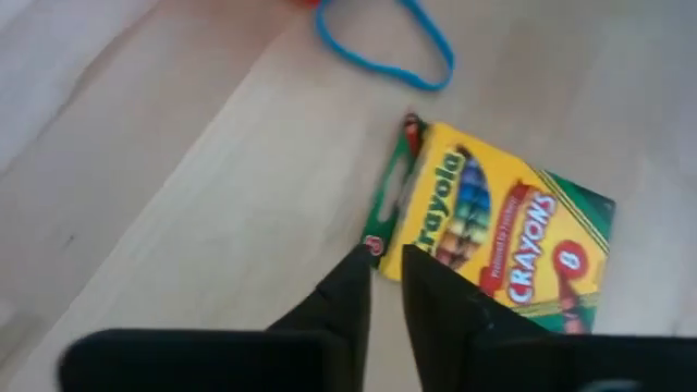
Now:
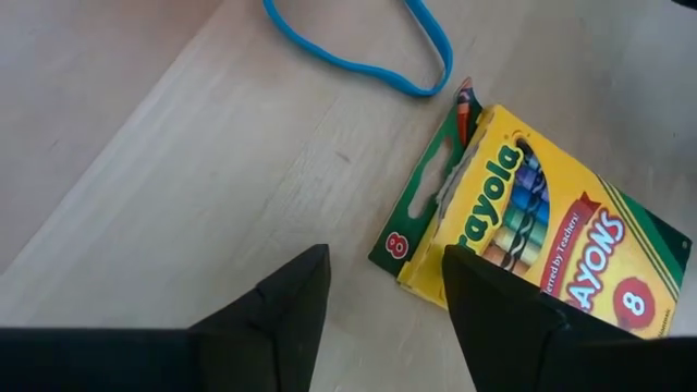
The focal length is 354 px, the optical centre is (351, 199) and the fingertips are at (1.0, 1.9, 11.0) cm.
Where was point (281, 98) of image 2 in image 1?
[325, 91]
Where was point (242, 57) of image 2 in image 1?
[298, 63]
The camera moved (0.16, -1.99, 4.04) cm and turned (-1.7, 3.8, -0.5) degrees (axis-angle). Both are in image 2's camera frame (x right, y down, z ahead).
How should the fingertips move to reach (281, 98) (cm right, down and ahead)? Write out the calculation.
Same point in image 1: (325, 91)
Lens distortion: small
Corrected for the turn = (325, 91) rotated by (1.7, -3.8, 0.5) degrees = (302, 78)
Disparity in x = 302 − 281 = 21 px
Pixels from centre = 302 − 351 = -49 px
Depth = (focal length × move right − pixels from centre × move ahead) ÷ disparity = (354 × 0.16 − (-49) × 4.04) ÷ 21 = (56.64 − (-197.96)) ÷ 21 = 254.6 ÷ 21 = 12.1 cm
Right of the camera = (x − centre x) × depth ÷ focal length = (281 − 351) × 12.1 ÷ 354 = -2.4 cm
Down from the camera = (y − centre y) × depth ÷ focal length = (98 − 199) × 12.1 ÷ 354 = -3.5 cm
From the fingertips = (right, down, depth) − fingertips = (-2.4, -3.5, 12.1) − (1.0, 1.9, 11.0) = (-3.4, -5.4, 1.1) cm
Between the fingers? no
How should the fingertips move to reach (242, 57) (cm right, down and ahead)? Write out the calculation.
Same point in image 1: (298, 63)
Lens distortion: small
Corrected for the turn = (298, 63) rotated by (1.7, -3.8, 0.5) degrees = (274, 48)
Disparity in x = 274 − 242 = 32 px
Pixels from centre = 274 − 351 = -77 px
Depth = (focal length × move right − pixels from centre × move ahead) ÷ disparity = (354 × 0.16 − (-77) × 4.04) ÷ 32 = (56.64 − (-311.08)) ÷ 32 = 367.72 ÷ 32 = 11.5 cm
Right of the camera = (x − centre x) × depth ÷ focal length = (242 − 351) × 11.5 ÷ 354 = -3.5 cm
Down from the camera = (y − centre y) × depth ÷ focal length = (57 − 199) × 11.5 ÷ 354 = -4.6 cm
From the fingertips = (right, down, depth) − fingertips = (-3.5, -4.6, 11.5) − (1.0, 1.9, 11.0) = (-4.5, -6.5, 0.5) cm
Between the fingers? no
